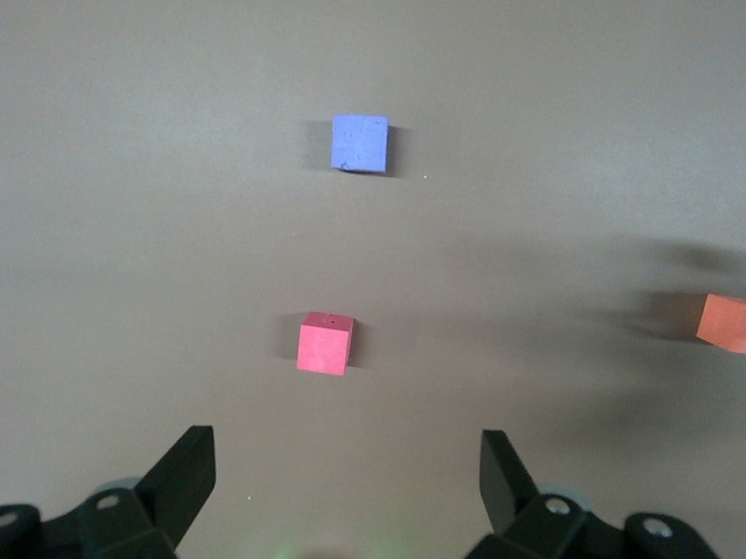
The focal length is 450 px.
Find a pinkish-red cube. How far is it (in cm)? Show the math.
Location: (324, 344)
Endpoints: (319, 372), (329, 313)
Size in the image = √((329 - 319)² + (372 - 313)²) = 60 px
Real size ≈ 7.8 cm
Depth = focal length × real size / size in the image = 450 × 7.8 / 60 = 58.5 cm
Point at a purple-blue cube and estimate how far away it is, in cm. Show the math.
Location: (359, 142)
Endpoints: (359, 173), (361, 115)
Size in the image = √((361 - 359)² + (173 - 115)²) = 58 px
Real size ≈ 6.3 cm
Depth = focal length × real size / size in the image = 450 × 6.3 / 58 = 48.9 cm
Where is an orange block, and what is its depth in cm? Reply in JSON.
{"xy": [723, 322], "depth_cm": 55.0}
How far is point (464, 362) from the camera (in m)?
0.61
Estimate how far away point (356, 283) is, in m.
0.60
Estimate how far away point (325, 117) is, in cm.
55.5
